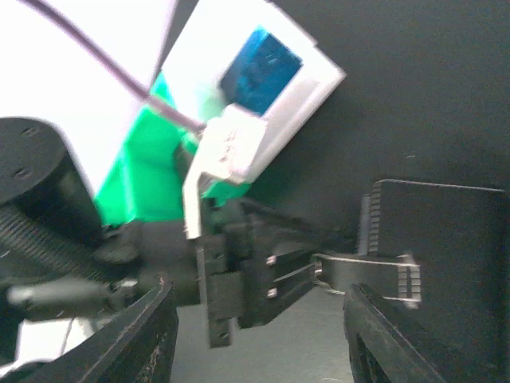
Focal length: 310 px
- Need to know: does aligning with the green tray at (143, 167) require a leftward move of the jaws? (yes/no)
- Yes.
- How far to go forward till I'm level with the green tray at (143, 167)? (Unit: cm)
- Roughly 29.7 centimetres.
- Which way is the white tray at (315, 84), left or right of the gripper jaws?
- Right.
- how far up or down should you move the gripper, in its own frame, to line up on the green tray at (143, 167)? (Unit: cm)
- 7.4 centimetres down.
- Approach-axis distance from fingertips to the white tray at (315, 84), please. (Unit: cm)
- Roughly 18.0 centimetres.
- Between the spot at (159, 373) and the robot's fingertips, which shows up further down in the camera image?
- The spot at (159, 373).
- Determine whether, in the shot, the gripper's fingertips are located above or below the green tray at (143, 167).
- Below.
